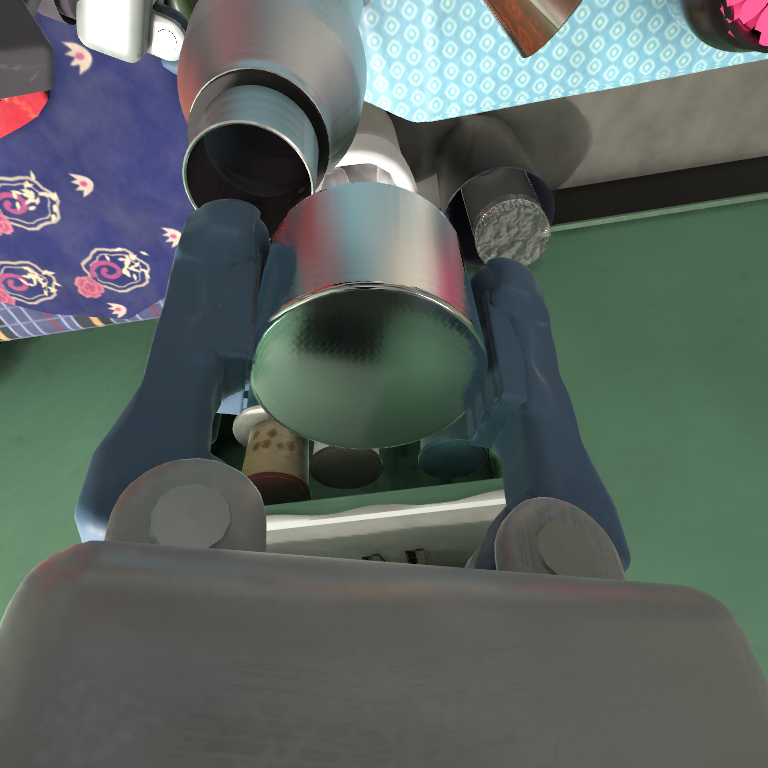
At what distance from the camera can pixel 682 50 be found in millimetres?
374

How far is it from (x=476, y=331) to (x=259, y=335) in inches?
1.47

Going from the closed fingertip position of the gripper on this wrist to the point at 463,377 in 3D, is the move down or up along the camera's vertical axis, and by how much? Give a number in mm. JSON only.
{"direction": "down", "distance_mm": 23}

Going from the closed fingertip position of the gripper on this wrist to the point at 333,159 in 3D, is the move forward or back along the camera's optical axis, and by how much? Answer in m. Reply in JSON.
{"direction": "forward", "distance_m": 0.071}

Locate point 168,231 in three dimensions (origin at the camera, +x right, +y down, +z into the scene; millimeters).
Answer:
(-280, -198, 699)

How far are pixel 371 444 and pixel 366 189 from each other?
0.052 meters

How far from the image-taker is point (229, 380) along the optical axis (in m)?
0.089

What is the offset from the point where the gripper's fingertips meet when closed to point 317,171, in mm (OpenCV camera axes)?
(-18, -46, 57)

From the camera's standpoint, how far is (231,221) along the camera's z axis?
0.328 feet

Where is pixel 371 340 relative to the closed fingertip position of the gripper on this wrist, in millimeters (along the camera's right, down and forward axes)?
(2, 17, -27)

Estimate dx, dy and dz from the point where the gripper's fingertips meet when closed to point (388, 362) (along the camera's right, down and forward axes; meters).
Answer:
(0.005, 0.020, -0.023)

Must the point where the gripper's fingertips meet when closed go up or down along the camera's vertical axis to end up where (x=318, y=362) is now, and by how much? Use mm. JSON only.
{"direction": "down", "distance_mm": 20}

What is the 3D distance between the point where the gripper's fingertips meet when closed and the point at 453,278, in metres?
0.030

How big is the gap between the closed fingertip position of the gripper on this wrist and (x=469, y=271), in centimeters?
91.1

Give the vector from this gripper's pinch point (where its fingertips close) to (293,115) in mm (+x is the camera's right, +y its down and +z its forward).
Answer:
(-22, -53, 35)

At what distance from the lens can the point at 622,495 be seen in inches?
26.08

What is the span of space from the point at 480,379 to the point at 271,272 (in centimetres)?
4.4

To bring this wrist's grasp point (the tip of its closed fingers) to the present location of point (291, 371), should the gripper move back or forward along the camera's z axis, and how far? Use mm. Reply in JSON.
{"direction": "back", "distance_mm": 22}

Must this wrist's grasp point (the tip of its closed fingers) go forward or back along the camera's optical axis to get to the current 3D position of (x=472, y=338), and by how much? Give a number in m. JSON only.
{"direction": "back", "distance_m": 0.027}

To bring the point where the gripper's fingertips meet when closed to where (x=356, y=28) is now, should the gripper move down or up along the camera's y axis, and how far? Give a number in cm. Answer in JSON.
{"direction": "up", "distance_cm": 11.1}
